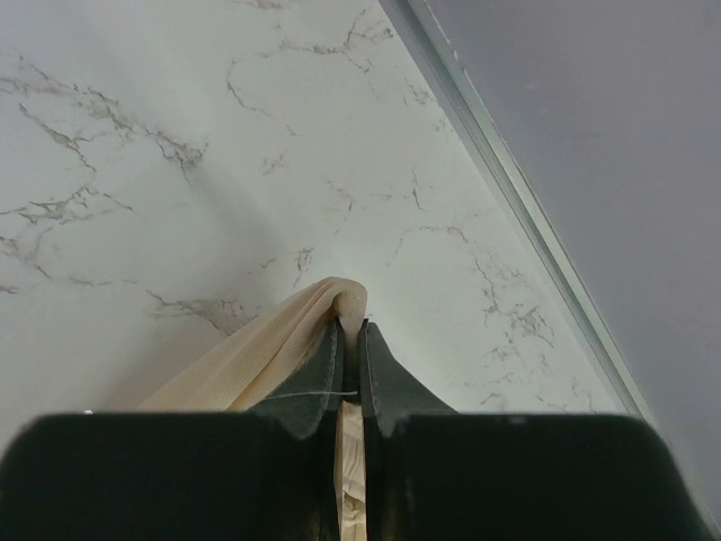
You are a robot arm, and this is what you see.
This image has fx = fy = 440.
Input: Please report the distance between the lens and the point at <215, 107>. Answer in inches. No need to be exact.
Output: ~8 inches
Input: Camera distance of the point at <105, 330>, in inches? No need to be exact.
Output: ~8 inches
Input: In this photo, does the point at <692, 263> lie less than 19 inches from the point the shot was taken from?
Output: yes
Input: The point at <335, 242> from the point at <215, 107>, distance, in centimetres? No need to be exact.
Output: ~9 centimetres
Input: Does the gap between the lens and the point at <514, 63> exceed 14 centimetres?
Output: yes
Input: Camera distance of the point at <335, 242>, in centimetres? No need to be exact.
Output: ~23 centimetres
